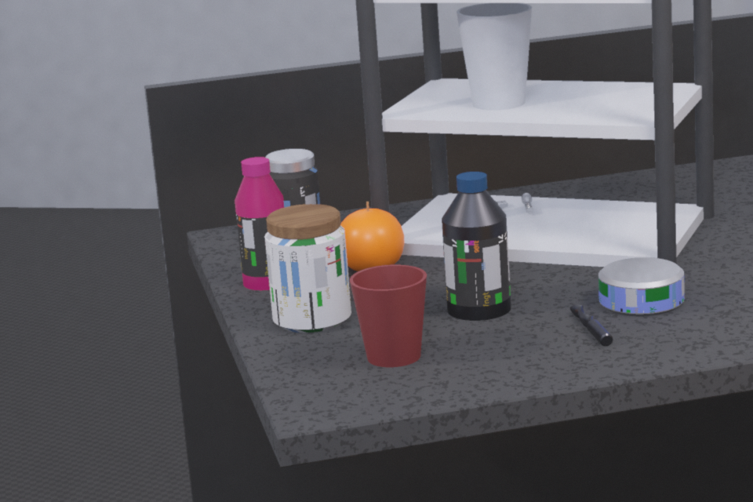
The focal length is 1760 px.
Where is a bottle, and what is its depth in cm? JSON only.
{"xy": [252, 220], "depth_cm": 186.8}
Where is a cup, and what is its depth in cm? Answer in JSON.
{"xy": [391, 313], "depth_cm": 163.3}
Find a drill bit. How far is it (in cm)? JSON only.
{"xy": [592, 325], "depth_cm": 169.2}
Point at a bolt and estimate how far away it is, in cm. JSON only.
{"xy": [527, 202], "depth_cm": 204.5}
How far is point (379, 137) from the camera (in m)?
1.930
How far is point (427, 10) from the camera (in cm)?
206.2
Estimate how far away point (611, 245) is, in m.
1.906
